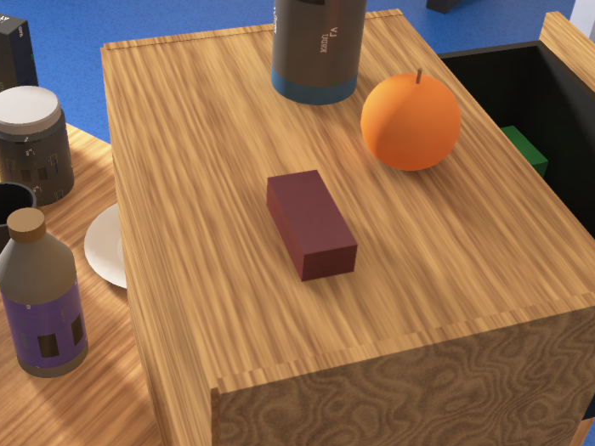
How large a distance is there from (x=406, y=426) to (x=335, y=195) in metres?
0.14

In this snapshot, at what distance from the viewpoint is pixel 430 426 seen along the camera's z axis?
1.637ft

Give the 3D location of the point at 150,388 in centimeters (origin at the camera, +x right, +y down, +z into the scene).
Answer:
(-13.3, 14.9, 76.2)

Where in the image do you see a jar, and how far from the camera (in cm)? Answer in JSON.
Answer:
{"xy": [31, 142], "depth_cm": 90.2}

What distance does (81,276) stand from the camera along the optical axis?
2.925ft

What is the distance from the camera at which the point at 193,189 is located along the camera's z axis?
1.715ft

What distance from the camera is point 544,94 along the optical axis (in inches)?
29.87

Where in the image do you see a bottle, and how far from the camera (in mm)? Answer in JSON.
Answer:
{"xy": [41, 297], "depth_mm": 721}

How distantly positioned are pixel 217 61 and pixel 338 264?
23.3 cm

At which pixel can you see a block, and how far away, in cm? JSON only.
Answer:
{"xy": [310, 225], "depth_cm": 47.3}

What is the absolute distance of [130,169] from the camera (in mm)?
588

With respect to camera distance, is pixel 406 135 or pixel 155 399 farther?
pixel 155 399

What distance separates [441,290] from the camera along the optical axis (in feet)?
1.55

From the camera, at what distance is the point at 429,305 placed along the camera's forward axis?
1.518 feet

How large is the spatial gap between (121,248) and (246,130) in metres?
0.39

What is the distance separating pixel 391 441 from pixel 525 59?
1.348 ft

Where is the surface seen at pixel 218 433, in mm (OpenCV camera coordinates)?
(-41, 109, 437)

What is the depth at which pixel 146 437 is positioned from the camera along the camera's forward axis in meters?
0.75

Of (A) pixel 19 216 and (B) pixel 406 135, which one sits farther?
(A) pixel 19 216
